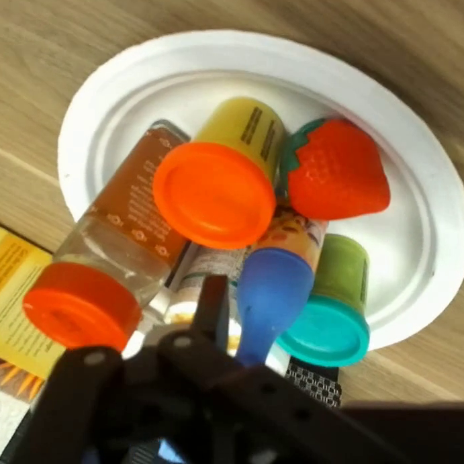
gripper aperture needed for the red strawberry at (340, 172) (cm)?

Roughly 4.2 cm.

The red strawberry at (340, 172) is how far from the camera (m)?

Roughly 0.203 m.

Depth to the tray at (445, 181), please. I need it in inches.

Roughly 8.2 in.

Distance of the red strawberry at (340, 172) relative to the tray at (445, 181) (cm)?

Roughly 4.6 cm.

